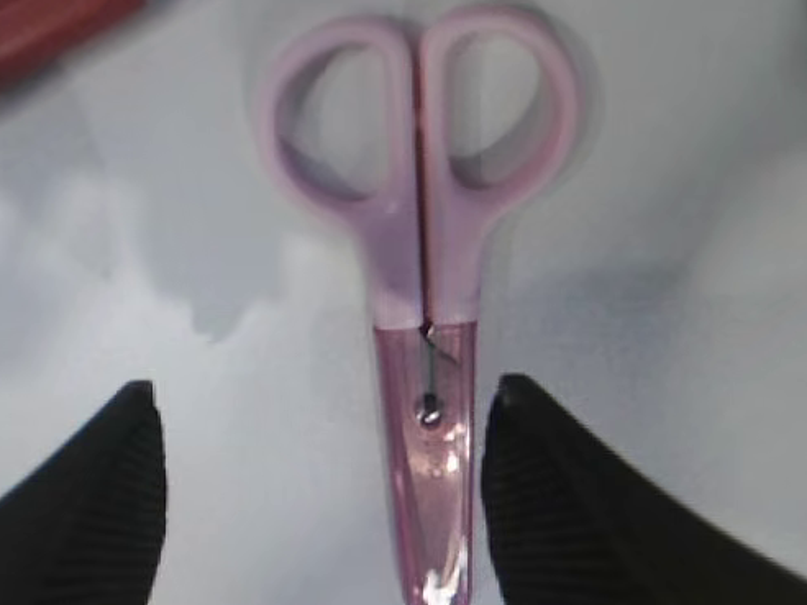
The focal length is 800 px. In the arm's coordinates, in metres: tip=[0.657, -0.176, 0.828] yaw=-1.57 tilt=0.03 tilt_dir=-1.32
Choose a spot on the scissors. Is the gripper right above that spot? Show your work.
Scissors: pixel (422, 228)
Where the gripper would land: (315, 304)
Gap right in the image ≈ 0.019 m
Gap up in the image ≈ 0.015 m
Image right, in the arm's axes = (cos(yaw), sin(yaw)) = (cos(-1.57), sin(-1.57)) = (0.001, -1.000)
Image up, in the arm's axes = (-sin(yaw), cos(yaw)) = (1.000, 0.001)
Move = gap right · image right + gap up · image up = 0.019 · (0.001, -1.000) + 0.015 · (1.000, 0.001) = (0.015, -0.019) m
Goal = tip + move = (0.657, -0.176) + (0.015, -0.019) = (0.672, -0.195) m
Length of the move = √(0.015² + (-0.019)²) = 0.024 m
Lined up (within 0.02 m)? 0.024 ≥ 0.02, so no
